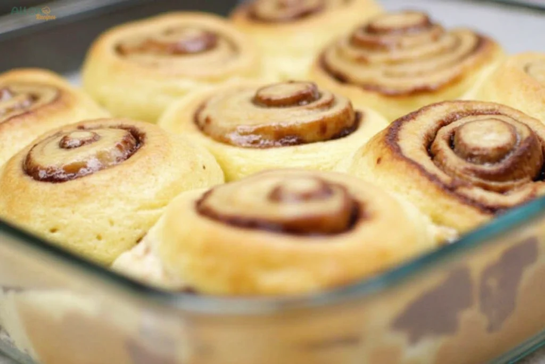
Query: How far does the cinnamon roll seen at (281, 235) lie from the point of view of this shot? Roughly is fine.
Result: around 294 millimetres
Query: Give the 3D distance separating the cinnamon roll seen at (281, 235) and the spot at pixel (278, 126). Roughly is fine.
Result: around 79 millimetres
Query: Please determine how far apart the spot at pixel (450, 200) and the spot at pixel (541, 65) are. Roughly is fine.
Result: around 98 millimetres
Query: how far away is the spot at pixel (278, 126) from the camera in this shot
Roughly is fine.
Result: around 365 millimetres
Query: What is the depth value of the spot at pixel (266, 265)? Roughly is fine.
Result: around 291 millimetres
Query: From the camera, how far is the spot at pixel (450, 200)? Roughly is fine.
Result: around 323 millimetres
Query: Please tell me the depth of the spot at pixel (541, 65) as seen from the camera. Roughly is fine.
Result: around 395 millimetres
